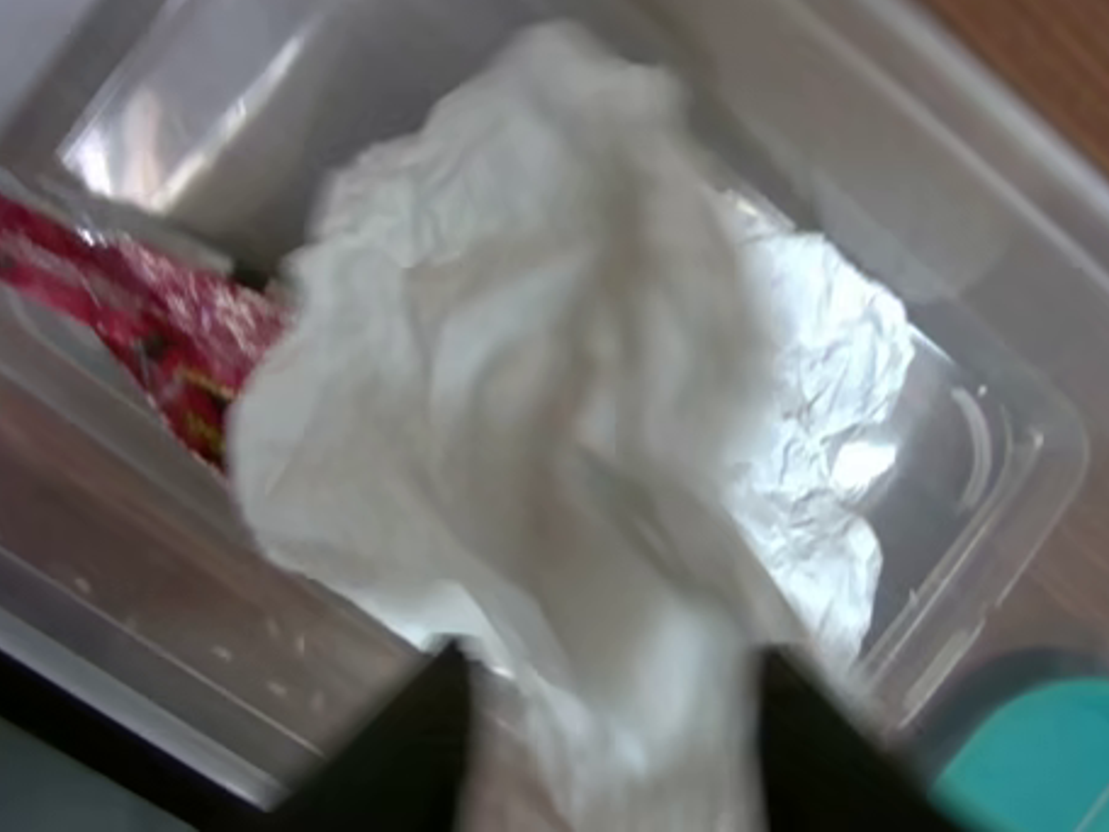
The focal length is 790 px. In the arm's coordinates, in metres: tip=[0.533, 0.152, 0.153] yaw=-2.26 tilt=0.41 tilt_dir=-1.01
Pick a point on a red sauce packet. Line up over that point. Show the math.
Red sauce packet: pixel (181, 322)
Going straight down, the gripper lands at: (578, 570)
Offset right in the image ≈ -0.099 m
Offset up in the image ≈ 0.044 m
Image right, in the arm's axes = (cos(yaw), sin(yaw)) = (cos(-2.26), sin(-2.26)) = (-0.636, -0.772)
Image up, in the arm's axes = (-sin(yaw), cos(yaw)) = (0.772, -0.636)
Move = offset right · image right + offset up · image up = -0.099 · (-0.636, -0.772) + 0.044 · (0.772, -0.636) = (0.097, 0.048) m
New position = tip + move = (0.533, 0.152) + (0.097, 0.048) = (0.630, 0.200) m
Distance to move = √(0.097² + 0.048²) = 0.108 m
Lined up before moving (within 0.02 m)? 0.108 ≥ 0.02, so no
